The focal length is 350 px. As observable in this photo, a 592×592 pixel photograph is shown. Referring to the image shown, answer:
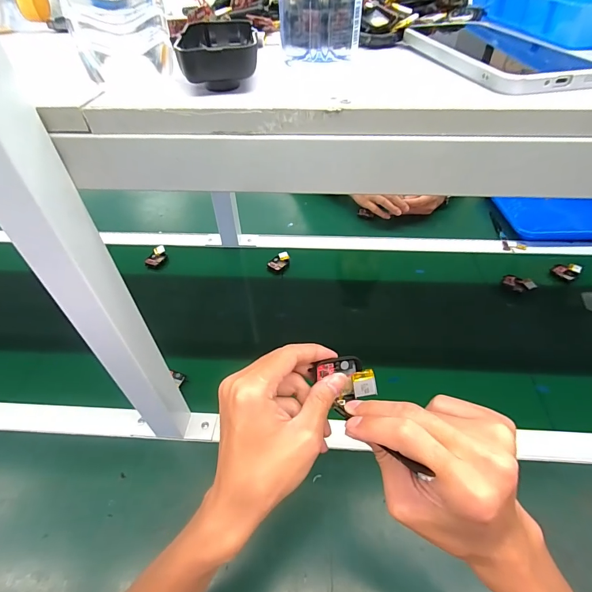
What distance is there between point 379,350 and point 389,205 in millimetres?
359

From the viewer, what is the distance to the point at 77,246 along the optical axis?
0.867 feet

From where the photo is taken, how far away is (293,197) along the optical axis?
907mm

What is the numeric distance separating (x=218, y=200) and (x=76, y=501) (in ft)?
1.779

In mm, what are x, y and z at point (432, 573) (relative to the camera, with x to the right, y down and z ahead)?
(153, 311, 391)

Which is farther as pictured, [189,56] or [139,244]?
[139,244]

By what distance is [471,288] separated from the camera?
28.90 inches

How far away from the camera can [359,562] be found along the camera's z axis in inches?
16.48

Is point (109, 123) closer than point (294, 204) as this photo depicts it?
Yes

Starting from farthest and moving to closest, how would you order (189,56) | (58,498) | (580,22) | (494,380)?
(494,380) → (58,498) → (580,22) → (189,56)

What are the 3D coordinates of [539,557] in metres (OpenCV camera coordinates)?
(0.163, 0.175, 0.234)

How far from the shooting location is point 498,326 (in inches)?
27.80

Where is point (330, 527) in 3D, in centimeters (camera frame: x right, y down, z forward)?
(4.3, 28.8, 43.6)

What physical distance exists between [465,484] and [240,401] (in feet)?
0.462

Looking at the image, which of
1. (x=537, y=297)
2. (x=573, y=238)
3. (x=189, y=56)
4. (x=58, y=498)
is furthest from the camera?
(x=537, y=297)

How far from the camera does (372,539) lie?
1.396 ft

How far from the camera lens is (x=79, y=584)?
1.265 feet

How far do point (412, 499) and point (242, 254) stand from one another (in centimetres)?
65.0

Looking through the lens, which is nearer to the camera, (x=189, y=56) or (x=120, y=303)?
(x=189, y=56)

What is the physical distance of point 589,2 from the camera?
279mm

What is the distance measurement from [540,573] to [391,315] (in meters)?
0.666

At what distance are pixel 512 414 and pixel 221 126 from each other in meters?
0.735

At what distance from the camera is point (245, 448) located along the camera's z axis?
23.5 centimetres
